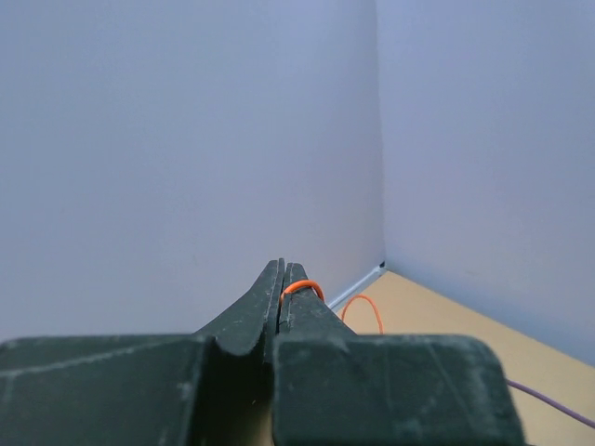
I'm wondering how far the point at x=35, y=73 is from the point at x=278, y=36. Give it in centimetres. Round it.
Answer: Around 36cm
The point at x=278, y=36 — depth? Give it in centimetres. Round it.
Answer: Around 61cm
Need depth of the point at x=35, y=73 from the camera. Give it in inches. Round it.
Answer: Around 17in
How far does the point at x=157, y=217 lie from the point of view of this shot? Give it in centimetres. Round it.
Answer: Around 58cm
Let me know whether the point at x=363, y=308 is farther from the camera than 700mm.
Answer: Yes
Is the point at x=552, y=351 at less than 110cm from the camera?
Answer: Yes
